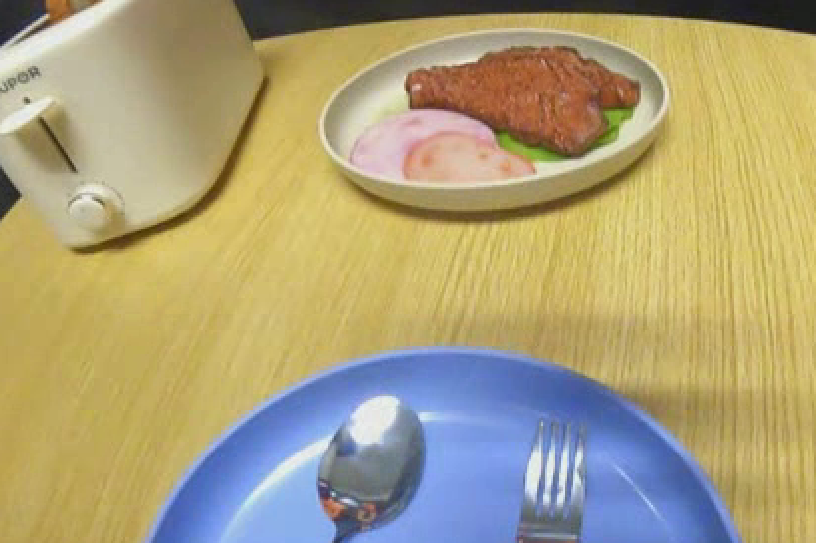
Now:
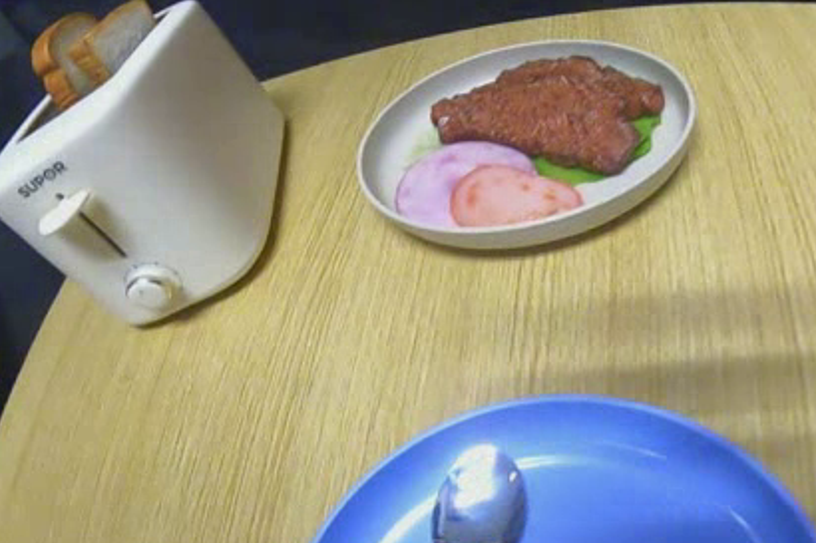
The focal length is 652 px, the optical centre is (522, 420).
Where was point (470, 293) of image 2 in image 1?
[407, 249]
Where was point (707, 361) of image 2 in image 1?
[638, 342]
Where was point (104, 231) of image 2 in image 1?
[60, 143]
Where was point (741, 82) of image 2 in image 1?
[720, 92]
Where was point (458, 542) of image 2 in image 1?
[343, 490]
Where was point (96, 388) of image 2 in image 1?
[17, 308]
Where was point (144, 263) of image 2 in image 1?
[91, 181]
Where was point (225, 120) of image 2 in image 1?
[203, 54]
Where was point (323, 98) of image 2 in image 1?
[306, 60]
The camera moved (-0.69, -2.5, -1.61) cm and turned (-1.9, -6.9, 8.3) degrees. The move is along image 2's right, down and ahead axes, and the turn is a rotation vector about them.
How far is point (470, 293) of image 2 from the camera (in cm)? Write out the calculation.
Match in image 1: (407, 249)
Lens distortion: too large to triangulate
Depth by eye ≈ 32.5 cm
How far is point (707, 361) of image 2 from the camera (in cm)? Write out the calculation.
Match in image 1: (638, 342)
Lens distortion: too large to triangulate
Depth by eye ≈ 27.3 cm
